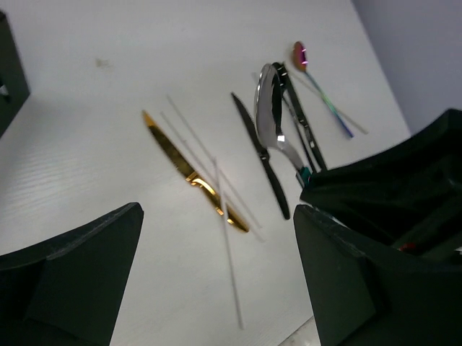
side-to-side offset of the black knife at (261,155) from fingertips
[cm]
5 cm right to line up with the black knife at (261,155).
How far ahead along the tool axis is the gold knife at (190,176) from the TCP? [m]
0.16 m forward.
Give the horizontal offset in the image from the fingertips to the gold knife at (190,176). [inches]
Just about 2 in left.
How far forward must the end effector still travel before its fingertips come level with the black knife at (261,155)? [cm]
22 cm or so.
